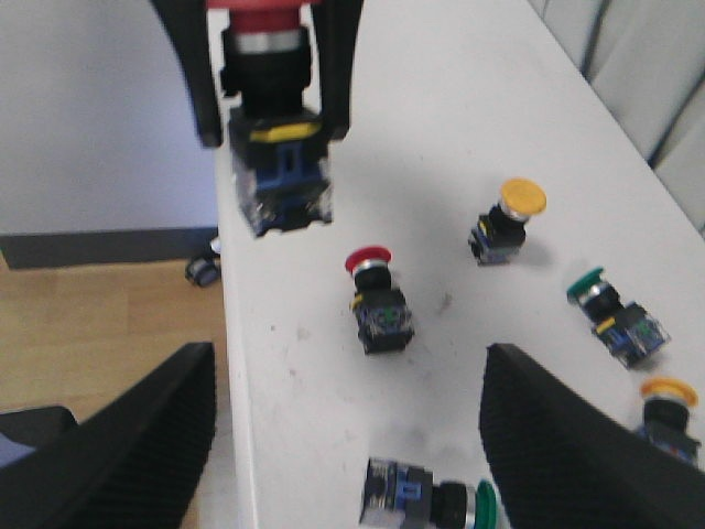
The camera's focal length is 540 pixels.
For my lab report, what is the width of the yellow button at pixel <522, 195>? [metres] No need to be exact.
about 0.04 m
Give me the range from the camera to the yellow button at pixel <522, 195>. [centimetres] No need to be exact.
about 45 cm
